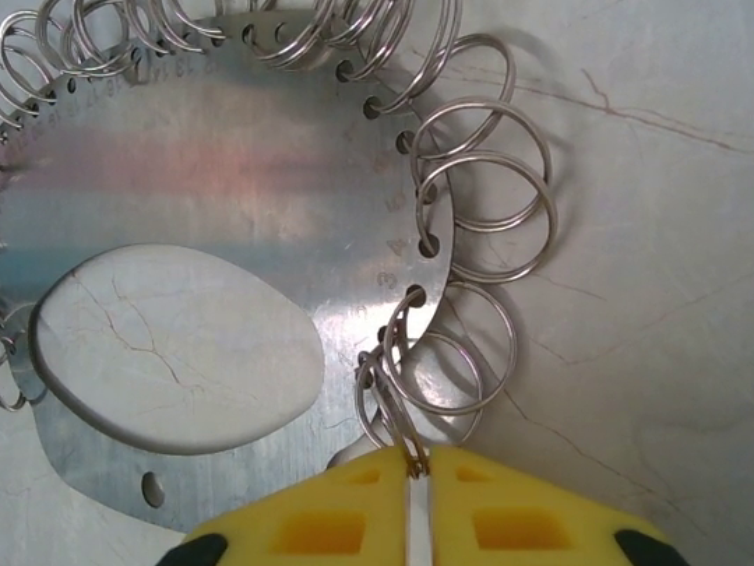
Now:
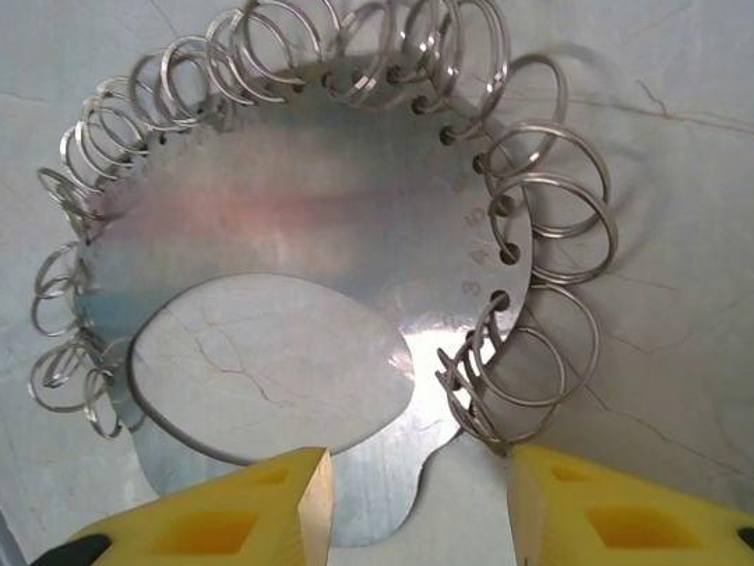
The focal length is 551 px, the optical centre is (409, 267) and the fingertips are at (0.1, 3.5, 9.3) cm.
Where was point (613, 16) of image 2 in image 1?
out of view
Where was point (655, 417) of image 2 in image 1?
[573, 431]
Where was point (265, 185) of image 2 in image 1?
[179, 147]
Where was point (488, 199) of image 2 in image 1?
[410, 183]
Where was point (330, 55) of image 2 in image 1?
[258, 7]
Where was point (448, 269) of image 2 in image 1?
[365, 256]
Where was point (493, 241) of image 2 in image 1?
[414, 229]
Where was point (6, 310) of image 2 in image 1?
out of view
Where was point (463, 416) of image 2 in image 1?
[372, 416]
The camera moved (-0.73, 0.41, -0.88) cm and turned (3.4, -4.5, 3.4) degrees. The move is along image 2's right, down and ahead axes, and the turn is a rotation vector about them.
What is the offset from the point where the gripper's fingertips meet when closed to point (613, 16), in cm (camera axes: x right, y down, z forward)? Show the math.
Match in image 1: out of view, so can't triangulate
Estimated depth ≈ 9.4 cm
Right of the camera = (x - centre x) · depth / focal length = (613 - 409) · 9.4 / 551 = 3.5 cm
Down from the camera = (y - centre y) · depth / focal length = (16 - 267) · 9.4 / 551 = -4.3 cm
Offset = (right, down, depth) - fingertips = (3.5, -4.3, 9.4) - (0.1, 3.5, 9.3) = (3.4, -7.8, 0.1) cm
Between the fingers? no
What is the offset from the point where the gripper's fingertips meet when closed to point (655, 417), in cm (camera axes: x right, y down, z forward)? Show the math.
Match in image 1: (573, 431)
Lens distortion: small
Corrected for the turn = (573, 431) rotated by (-3.4, 4.5, -3.4) degrees = (636, 461)
Disparity in y = 461 - 417 = 44 px
Pixels from centre = 461 - 267 = 194 px
Depth = (focal length · move down - pixels from centre · move ahead) / disparity = (551 · 0.41 - 194 · (-0.88)) / 44 = (225.91 - (-170.72)) / 44 = 396.63 / 44 = 9.0 cm
Right of the camera = (x - centre x) · depth / focal length = (655 - 409) · 9.0 / 551 = 4.0 cm
Down from the camera = (y - centre y) · depth / focal length = (417 - 267) · 9.0 / 551 = 2.5 cm
Offset = (right, down, depth) - fingertips = (4.0, 2.5, 9.0) - (0.1, 3.5, 9.3) = (3.9, -1.0, -0.3) cm
Between the fingers? maybe
